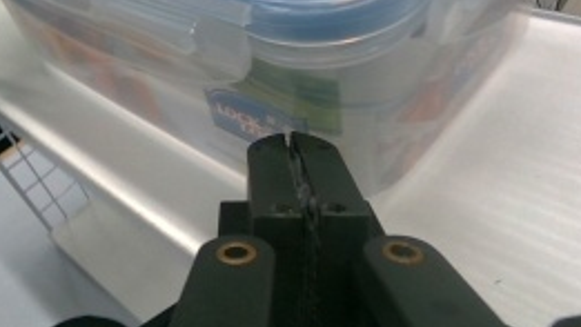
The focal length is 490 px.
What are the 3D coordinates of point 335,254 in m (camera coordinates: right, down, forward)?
(0.007, 0.015, 0.080)

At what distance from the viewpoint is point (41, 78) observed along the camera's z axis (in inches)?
8.02

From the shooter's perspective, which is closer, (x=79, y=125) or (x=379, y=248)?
(x=379, y=248)

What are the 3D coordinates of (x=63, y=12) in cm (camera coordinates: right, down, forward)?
(-8.0, -5.3, 16.2)

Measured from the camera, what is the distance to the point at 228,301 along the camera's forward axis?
0.198ft

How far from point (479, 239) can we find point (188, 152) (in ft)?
0.33

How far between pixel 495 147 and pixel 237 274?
147 mm

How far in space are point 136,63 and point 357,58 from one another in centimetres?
7.9

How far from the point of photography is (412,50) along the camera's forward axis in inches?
5.24

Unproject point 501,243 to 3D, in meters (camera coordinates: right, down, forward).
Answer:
(0.066, 0.025, 0.160)

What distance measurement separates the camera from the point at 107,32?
156mm

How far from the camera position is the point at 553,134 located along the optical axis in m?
0.19

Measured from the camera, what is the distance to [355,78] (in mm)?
126

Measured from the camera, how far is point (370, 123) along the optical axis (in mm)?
140

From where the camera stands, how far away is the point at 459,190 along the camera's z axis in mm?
174

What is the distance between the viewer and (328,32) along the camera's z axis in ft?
0.37

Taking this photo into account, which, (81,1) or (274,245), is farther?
(81,1)

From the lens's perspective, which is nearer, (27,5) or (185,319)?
(185,319)

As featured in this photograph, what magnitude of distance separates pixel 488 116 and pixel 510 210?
45 millimetres

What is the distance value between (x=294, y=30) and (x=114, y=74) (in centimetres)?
8.8

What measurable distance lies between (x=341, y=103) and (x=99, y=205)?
331 millimetres

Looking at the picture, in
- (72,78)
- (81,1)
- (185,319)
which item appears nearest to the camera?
(185,319)

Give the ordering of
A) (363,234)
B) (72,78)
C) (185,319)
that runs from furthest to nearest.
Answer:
(72,78) → (363,234) → (185,319)
